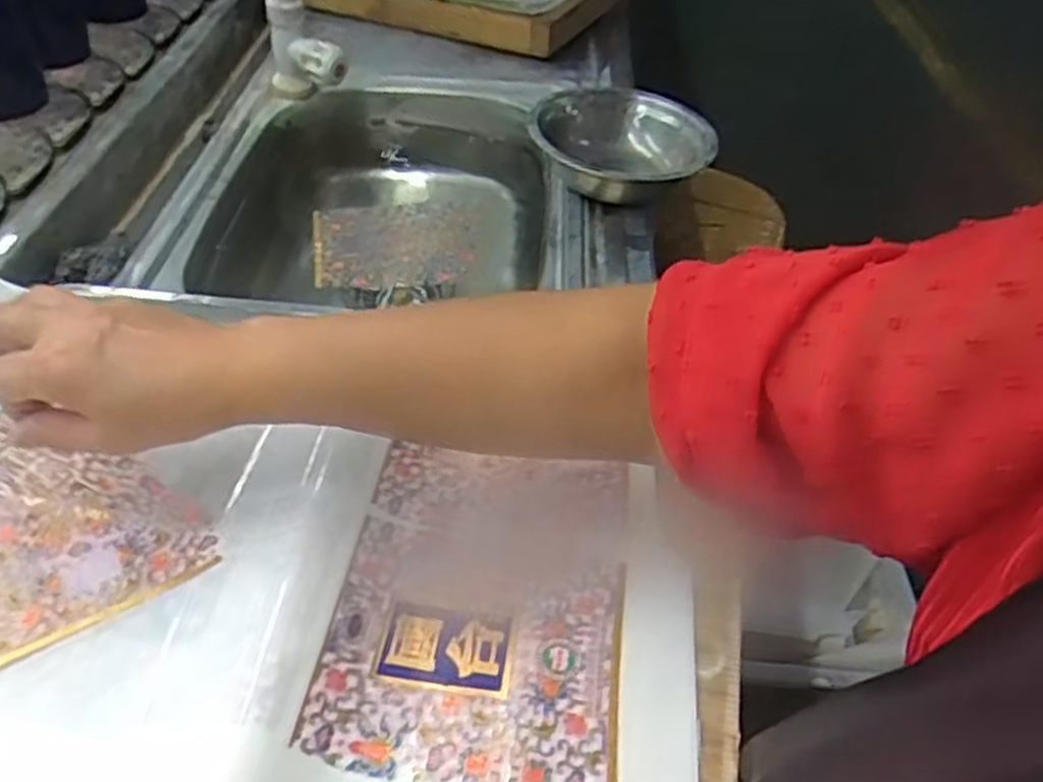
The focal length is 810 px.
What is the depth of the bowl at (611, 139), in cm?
71.9
